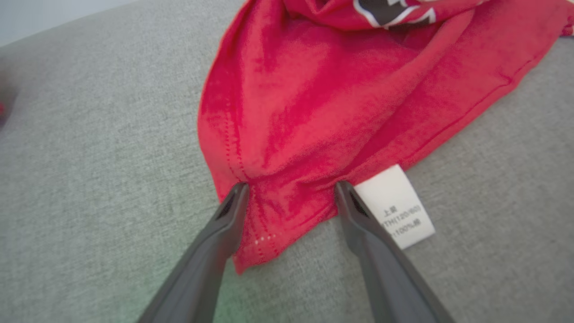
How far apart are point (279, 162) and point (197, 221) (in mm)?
41

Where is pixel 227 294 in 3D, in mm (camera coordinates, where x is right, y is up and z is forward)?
(-23, -54, 84)

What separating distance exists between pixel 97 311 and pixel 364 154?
125 millimetres

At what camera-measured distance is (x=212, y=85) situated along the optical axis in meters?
0.114

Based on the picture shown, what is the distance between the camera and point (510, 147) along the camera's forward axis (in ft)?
0.331

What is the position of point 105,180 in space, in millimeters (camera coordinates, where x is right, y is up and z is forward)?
(-84, -12, 102)

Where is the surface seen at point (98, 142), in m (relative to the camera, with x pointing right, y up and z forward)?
(-0.099, 0.007, 0.114)

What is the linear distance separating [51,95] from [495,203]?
0.863 ft

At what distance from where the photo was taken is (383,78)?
0.115 m

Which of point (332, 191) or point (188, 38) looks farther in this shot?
point (188, 38)

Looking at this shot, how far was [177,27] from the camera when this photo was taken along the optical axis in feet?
0.569

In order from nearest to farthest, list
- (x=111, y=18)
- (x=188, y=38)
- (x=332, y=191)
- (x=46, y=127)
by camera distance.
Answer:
(x=332, y=191) → (x=46, y=127) → (x=188, y=38) → (x=111, y=18)

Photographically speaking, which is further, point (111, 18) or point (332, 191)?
point (111, 18)

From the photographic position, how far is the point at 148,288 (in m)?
0.082

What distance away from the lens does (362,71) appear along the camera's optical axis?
119 mm

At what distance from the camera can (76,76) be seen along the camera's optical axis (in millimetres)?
153

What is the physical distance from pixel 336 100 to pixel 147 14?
8.08 inches

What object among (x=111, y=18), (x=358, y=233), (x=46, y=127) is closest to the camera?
(x=358, y=233)

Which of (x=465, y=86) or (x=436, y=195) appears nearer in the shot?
(x=436, y=195)

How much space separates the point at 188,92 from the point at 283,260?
103 millimetres

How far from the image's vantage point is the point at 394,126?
0.354 ft

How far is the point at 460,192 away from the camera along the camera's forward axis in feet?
0.308

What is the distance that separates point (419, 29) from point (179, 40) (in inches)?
6.28
